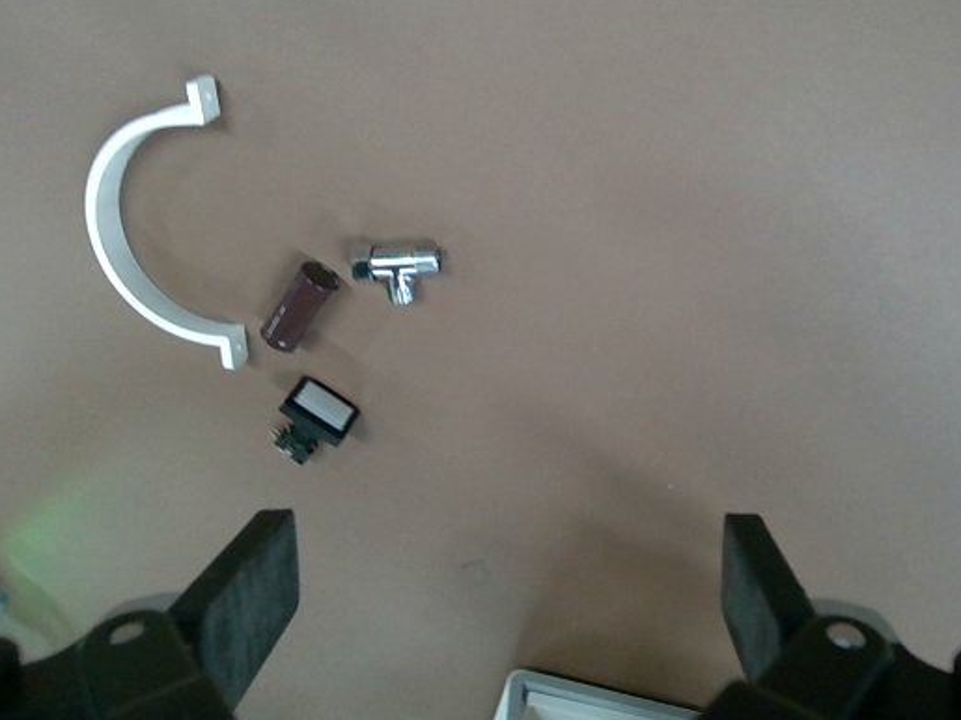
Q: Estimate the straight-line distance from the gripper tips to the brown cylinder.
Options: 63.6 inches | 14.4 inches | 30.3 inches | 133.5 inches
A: 14.4 inches
